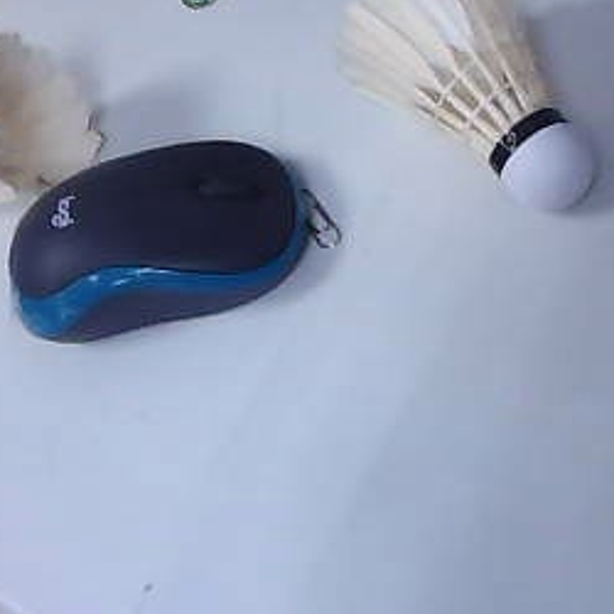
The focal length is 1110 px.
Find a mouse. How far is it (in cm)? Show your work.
Location: (160, 234)
Endpoints: (10, 269), (312, 202)
Size in the image = √((312 - 10)² + (269 - 202)²) = 309 px
Actual size ≈ 9.6 cm
Depth = focal length · actual size / size in the image = 1110 · 9.6 / 309 = 34.5 cm
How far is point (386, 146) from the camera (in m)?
0.37
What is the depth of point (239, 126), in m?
0.40
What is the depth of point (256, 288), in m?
0.34
